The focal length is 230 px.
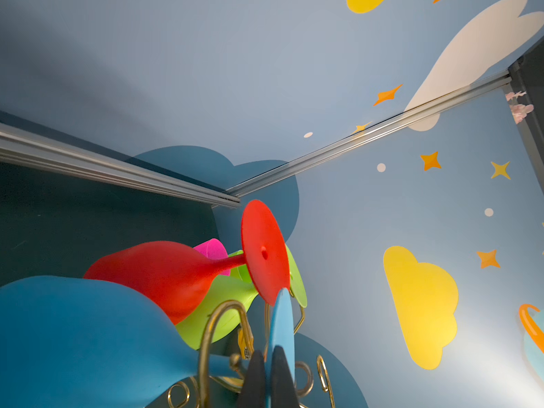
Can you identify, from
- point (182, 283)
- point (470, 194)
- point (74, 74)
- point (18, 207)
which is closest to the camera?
point (182, 283)

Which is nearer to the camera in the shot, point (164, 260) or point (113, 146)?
point (164, 260)

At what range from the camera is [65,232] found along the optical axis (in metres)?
0.345

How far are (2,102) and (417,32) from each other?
0.565 metres

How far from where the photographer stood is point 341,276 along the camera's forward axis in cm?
74.9

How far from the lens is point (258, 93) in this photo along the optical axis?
15.81 inches

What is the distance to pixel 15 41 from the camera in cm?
21.6

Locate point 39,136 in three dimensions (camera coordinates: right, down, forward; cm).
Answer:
(-29.0, -7.8, 28.7)

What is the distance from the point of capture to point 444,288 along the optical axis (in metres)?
0.671

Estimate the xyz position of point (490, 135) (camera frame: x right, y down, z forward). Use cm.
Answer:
(59.7, -17.4, 66.4)

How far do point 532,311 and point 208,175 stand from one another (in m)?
0.953

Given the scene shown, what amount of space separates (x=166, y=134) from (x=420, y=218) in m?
0.709

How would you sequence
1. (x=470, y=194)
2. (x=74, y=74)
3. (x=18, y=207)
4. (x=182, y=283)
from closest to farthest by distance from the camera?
(x=182, y=283), (x=74, y=74), (x=18, y=207), (x=470, y=194)

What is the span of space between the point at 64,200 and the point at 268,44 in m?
0.377

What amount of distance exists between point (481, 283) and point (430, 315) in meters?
0.158

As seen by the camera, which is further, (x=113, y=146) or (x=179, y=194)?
(x=179, y=194)

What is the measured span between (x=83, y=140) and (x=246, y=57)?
288 millimetres

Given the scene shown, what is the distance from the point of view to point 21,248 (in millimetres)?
288

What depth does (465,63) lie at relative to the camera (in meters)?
0.537

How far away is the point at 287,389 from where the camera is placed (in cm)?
6.6

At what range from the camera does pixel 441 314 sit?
2.196ft

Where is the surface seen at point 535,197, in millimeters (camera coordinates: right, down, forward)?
(693, -16, 629)

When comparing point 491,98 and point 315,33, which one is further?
point 491,98
